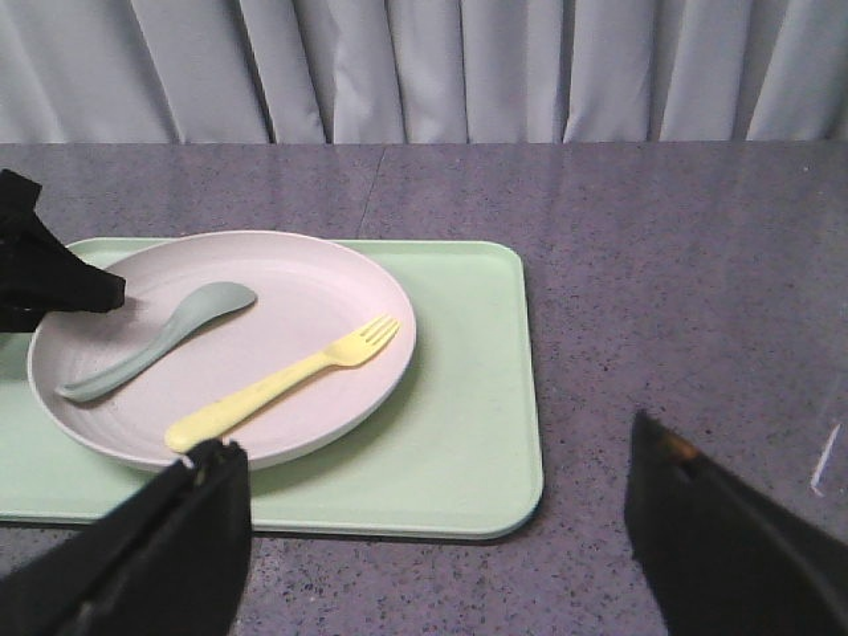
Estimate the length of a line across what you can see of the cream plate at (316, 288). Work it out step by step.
Actual size ≈ 22.8 cm
Edges: (29, 352), (412, 347)
Size in pixels = sqrt((412 - 29)^2 + (352 - 347)^2) = 383 px
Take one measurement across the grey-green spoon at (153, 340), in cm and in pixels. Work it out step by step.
Actual size ≈ 13.8 cm
Edges: (63, 397), (241, 285)
Size in pixels = sqrt((241 - 63)^2 + (397 - 285)^2) = 210 px
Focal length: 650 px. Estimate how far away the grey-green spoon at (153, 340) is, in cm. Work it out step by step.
Depth = focal length * actual size / size in pixels = 650 * 13.8 / 210 = 42.7 cm
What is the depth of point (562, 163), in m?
0.667
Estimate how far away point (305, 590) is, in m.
0.305
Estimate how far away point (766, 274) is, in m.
0.495
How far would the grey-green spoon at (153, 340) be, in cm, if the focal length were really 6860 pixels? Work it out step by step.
Depth = focal length * actual size / size in pixels = 6860 * 13.8 / 210 = 450.8 cm
